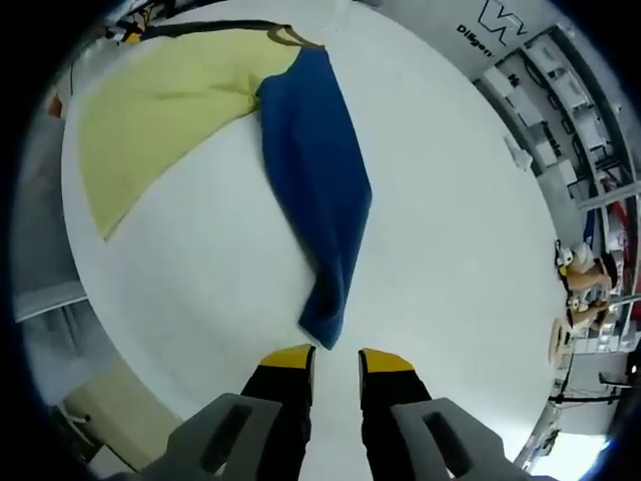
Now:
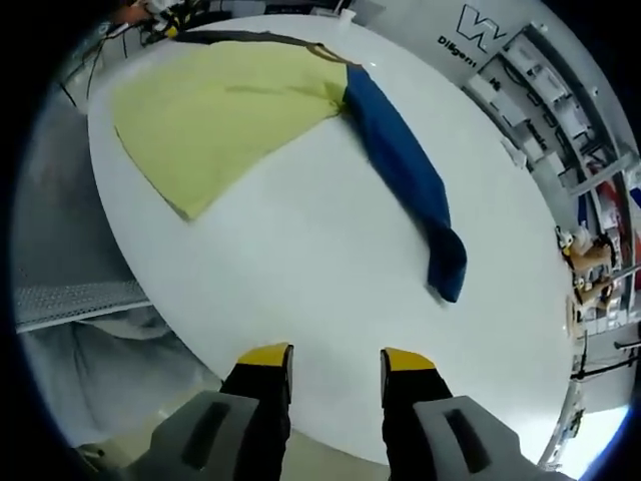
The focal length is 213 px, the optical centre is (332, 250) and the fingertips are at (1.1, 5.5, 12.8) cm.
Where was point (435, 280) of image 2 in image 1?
[307, 320]
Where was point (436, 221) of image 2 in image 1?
[325, 252]
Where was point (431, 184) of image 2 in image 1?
[344, 199]
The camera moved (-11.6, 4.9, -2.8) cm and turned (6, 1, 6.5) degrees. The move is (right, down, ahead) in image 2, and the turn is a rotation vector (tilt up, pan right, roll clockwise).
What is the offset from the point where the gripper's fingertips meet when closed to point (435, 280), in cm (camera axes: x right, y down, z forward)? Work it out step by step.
In image 1: (307, 320)
Lens distortion: too large to triangulate
Depth ≈ 19.0 cm
Right of the camera ≈ 10.0 cm
Down from the camera ≈ 2.9 cm
From the fingertips = (right, down, depth) - fingertips = (10.0, 2.9, 19.0) - (1.1, 5.5, 12.8) = (8.9, -2.6, 6.2) cm
Between the fingers? no
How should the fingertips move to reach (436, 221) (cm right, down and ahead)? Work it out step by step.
In image 1: (325, 252)
Lens distortion: too large to triangulate
Depth ≈ 19.8 cm
Right of the camera ≈ 10.6 cm
Down from the camera ≈ -2.9 cm
From the fingertips = (right, down, depth) - fingertips = (10.6, -2.9, 19.8) - (1.1, 5.5, 12.8) = (9.5, -8.4, 7.0) cm
Between the fingers? no
